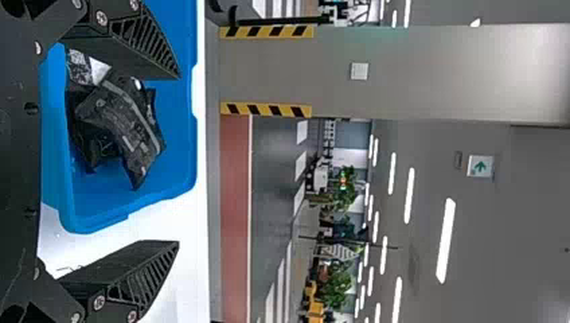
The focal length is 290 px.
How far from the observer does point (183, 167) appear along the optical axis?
476 mm

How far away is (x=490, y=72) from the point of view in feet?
6.87

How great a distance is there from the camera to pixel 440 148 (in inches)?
191.99

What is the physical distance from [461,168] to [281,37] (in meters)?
3.12

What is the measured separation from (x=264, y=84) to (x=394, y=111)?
42.30 inches

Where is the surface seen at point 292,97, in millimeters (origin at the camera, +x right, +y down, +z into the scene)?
(59, -520, 2409)

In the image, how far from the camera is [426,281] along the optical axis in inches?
202.70

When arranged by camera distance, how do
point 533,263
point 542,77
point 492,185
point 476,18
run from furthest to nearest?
1. point 476,18
2. point 492,185
3. point 533,263
4. point 542,77

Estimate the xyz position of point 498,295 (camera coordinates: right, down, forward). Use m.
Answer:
(2.156, 1.370, 2.919)

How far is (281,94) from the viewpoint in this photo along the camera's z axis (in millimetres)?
2424

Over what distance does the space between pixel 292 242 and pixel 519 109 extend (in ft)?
19.04

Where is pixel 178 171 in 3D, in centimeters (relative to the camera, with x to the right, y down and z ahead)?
(-17.5, 1.8, 47.5)

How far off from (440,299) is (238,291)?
321.7cm

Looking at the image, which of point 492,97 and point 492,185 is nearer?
point 492,97

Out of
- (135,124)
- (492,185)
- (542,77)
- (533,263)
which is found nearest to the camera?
(135,124)

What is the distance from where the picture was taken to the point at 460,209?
392.0cm

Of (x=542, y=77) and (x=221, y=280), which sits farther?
(x=221, y=280)

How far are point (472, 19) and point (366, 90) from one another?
2.75m

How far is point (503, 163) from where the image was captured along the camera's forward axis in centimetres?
293.9

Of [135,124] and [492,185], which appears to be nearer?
[135,124]

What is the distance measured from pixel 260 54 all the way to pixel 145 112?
86.95 inches

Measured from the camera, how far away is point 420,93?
7.242ft

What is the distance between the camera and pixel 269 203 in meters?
4.70
